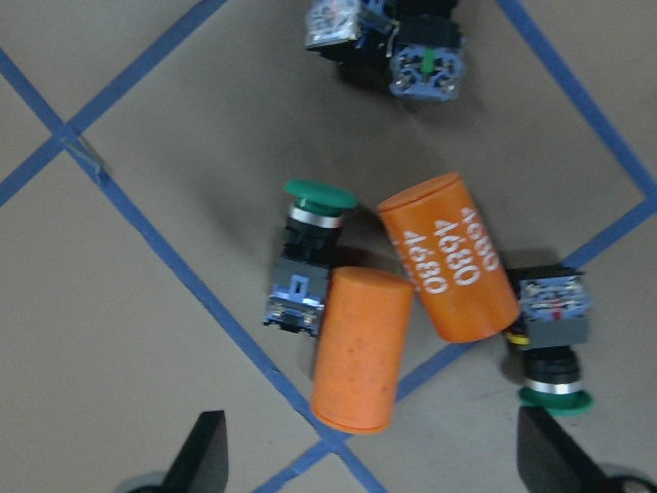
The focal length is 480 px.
**Question:** check: width of the green button at (322, 199) < 3 centimeters?
A: No
B: Yes
**Answer:** B

**Question:** From where this photo was taken, how far away is the green button at (322, 199)?
A: 7.6 centimeters
B: 23.2 centimeters
C: 13.3 centimeters
**Answer:** B

**Question:** Need to know how long the green button at (322, 199) is before moving on.
A: 2.0 centimeters
B: 0.7 centimeters
C: 3.6 centimeters
D: 1.2 centimeters
**Answer:** C

